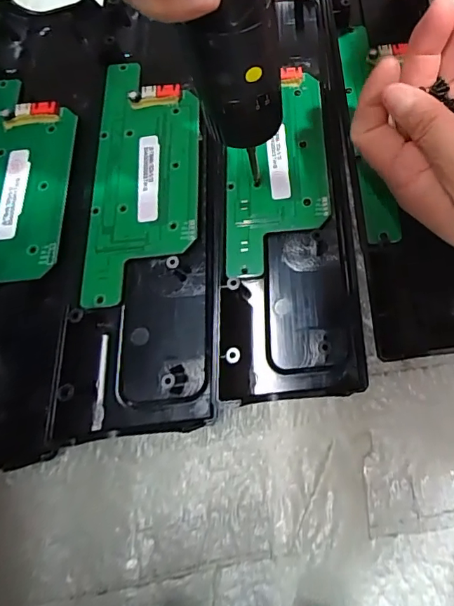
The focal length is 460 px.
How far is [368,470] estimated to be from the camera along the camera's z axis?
0.757 ft

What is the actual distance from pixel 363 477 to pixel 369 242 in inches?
4.02

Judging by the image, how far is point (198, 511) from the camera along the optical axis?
0.797ft

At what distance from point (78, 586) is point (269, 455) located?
86 millimetres

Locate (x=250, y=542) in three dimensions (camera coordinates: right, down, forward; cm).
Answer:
(1.6, 8.9, 23.9)

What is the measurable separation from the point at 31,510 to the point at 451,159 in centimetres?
22.8

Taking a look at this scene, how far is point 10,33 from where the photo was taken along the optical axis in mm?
280

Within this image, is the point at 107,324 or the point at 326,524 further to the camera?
the point at 107,324

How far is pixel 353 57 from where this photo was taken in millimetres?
238

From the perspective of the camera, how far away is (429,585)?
22.3cm

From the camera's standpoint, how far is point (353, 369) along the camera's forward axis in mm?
231

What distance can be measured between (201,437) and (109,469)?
0.133 feet

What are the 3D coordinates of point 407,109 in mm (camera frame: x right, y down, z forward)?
(73, -79, 164)

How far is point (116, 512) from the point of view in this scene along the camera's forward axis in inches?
9.79

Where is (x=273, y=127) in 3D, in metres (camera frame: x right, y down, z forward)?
(0.019, -0.074, 0.180)

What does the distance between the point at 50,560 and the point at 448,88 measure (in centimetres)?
25.7

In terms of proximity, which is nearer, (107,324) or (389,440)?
(389,440)

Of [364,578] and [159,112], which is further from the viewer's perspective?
[159,112]

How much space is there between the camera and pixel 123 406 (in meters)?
0.248

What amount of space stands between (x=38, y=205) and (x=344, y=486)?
201 millimetres

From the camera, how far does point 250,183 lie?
24.2 centimetres
